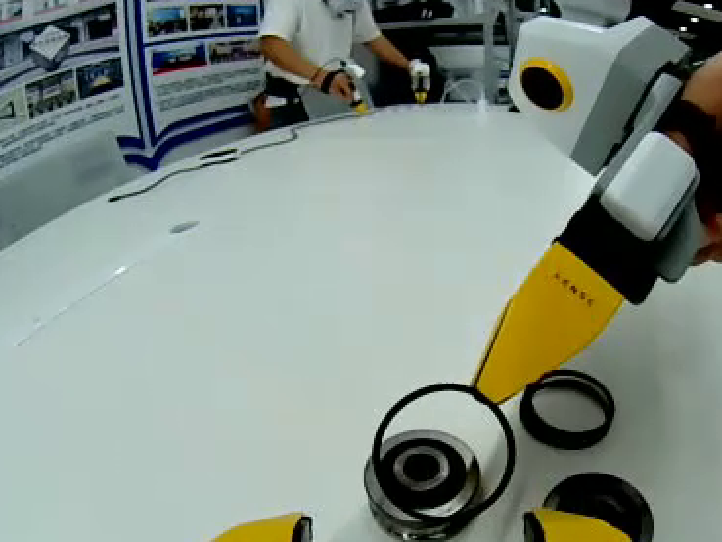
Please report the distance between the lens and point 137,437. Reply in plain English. That's 0.183 m.
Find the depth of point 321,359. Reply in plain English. Estimated at 0.225 m.
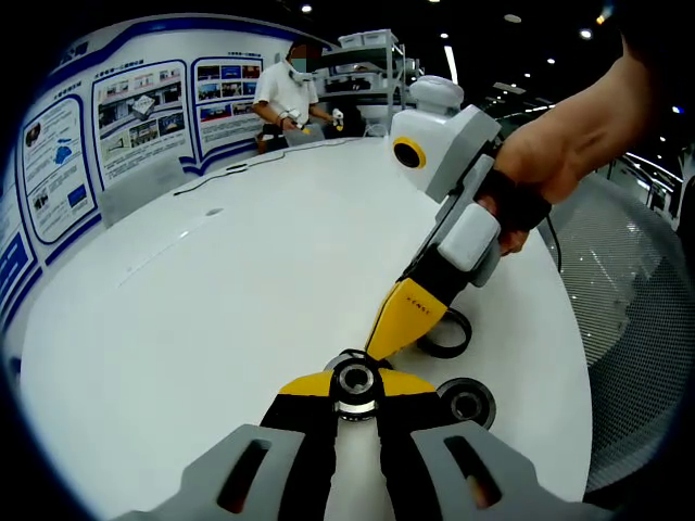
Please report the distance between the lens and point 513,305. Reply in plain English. That's 0.180 m.
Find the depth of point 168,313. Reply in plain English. Estimated at 0.183 m.
